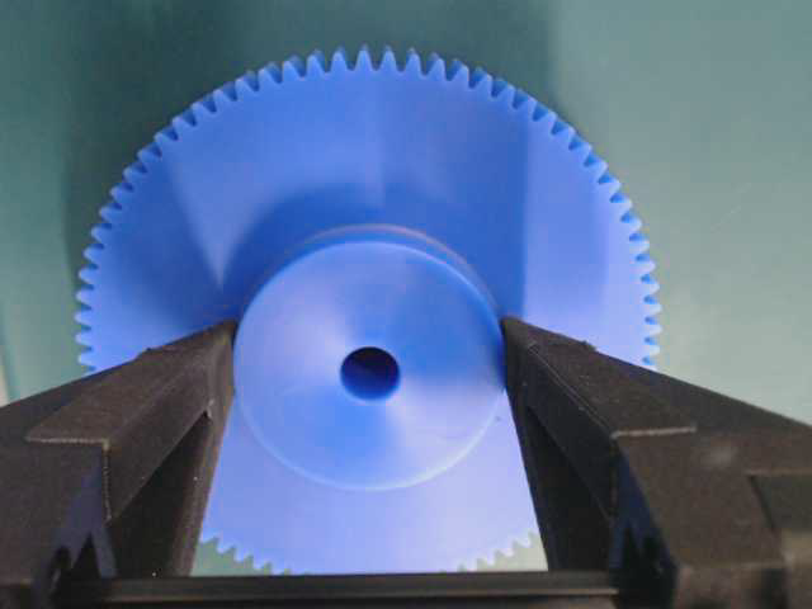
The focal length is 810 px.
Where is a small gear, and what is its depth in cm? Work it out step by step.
Pixel: (369, 369)
Edge pixels: (223, 86), (529, 534)
Apparent size = sqrt((529 - 223)^2 + (534 - 86)^2) = 543 px
Physical size: about 11.8 cm
Depth = focal length * physical size / apparent size = 810 * 11.8 / 543 = 17.6 cm
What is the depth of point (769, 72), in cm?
17.1
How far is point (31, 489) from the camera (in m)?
0.09
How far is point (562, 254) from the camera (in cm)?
16.6
